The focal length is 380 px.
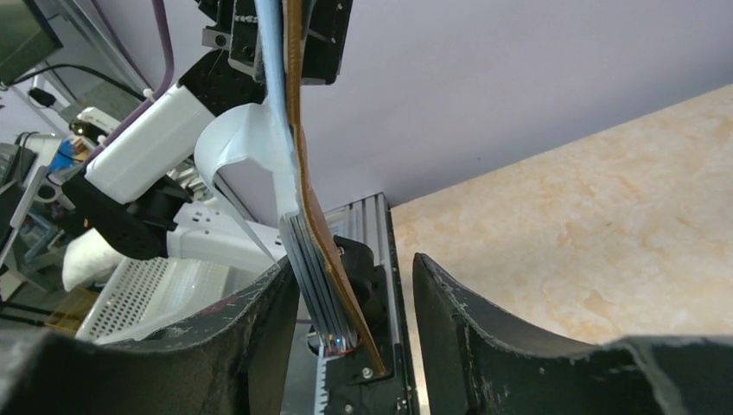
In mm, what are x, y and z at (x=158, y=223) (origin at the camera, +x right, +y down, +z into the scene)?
(-242, 16, 433)

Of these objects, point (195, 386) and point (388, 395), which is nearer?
point (195, 386)

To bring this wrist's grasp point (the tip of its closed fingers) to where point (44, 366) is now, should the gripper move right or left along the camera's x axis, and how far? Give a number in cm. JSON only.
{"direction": "left", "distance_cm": 2.5}

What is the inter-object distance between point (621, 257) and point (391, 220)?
0.390 metres

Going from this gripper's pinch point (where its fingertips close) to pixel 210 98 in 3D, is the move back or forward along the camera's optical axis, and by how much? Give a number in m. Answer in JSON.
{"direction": "forward", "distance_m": 0.172}

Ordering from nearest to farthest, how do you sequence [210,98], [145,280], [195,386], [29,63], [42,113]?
[195,386] → [210,98] → [29,63] → [145,280] → [42,113]

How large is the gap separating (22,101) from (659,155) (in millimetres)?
3803

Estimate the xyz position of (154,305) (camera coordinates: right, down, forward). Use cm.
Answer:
(-46.7, 21.0, 81.5)

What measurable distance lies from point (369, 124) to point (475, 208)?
252 millimetres

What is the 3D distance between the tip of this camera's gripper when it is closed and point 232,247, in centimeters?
34.9

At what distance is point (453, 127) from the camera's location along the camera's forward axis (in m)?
0.718

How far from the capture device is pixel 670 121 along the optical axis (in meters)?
0.619

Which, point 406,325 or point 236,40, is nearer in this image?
point 236,40

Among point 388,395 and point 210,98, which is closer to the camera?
point 210,98

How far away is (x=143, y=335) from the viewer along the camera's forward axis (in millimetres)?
626

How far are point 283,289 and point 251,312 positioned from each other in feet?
0.089

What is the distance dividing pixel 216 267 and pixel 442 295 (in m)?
0.729

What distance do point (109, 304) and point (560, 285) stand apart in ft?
2.688

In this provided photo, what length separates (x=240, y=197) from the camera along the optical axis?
80.2 centimetres

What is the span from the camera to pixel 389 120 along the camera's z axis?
70.7cm

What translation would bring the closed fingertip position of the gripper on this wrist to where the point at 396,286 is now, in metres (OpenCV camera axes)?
(0.052, 0.104, 0.459)

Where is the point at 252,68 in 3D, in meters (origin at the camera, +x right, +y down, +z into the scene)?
(-0.059, -0.073, 0.192)

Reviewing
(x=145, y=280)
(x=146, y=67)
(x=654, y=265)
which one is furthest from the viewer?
(x=145, y=280)

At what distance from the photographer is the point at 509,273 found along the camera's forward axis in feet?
1.759

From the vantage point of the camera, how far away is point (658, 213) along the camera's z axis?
0.508m

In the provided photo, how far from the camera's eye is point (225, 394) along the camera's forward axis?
6.7cm

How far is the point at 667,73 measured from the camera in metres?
0.663
